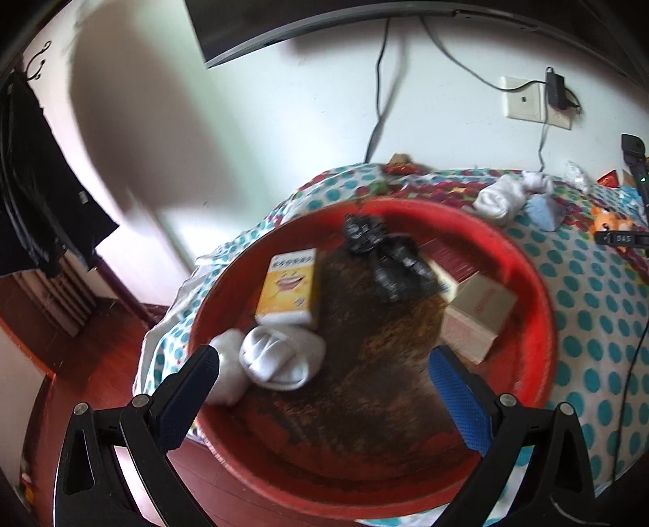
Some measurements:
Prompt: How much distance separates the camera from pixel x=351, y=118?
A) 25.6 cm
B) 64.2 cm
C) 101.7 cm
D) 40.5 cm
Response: D)

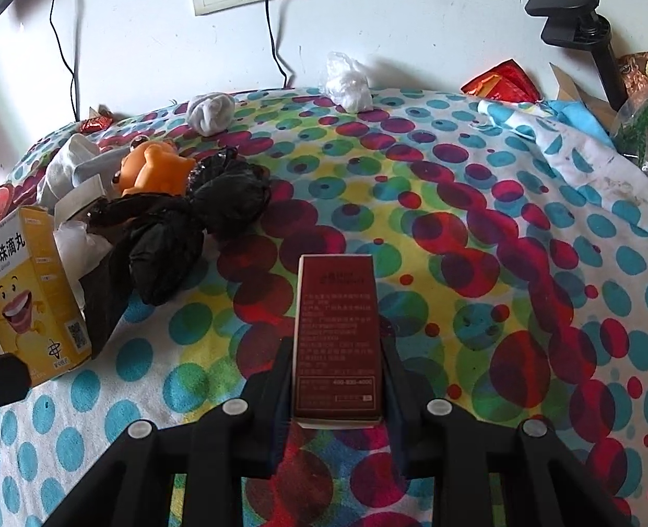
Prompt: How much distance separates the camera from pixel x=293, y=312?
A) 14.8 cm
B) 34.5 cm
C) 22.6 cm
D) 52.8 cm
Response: A)

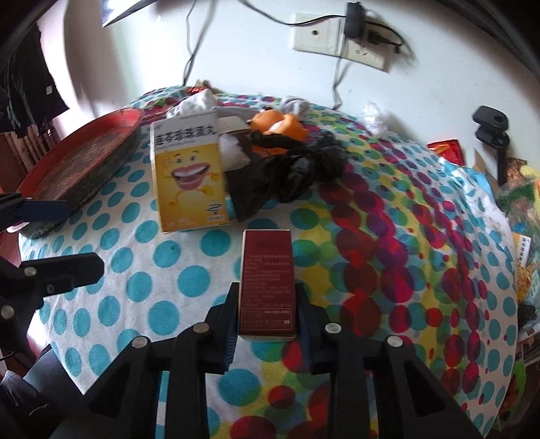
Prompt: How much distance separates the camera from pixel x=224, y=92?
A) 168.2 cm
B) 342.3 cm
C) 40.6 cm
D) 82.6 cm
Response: C)

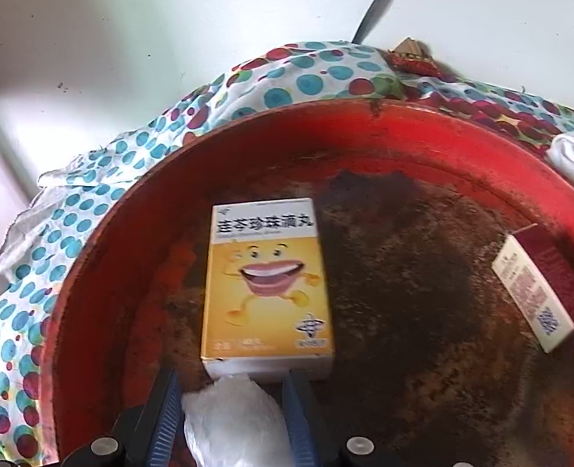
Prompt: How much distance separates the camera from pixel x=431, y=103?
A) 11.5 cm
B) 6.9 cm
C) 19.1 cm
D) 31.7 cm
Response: D)

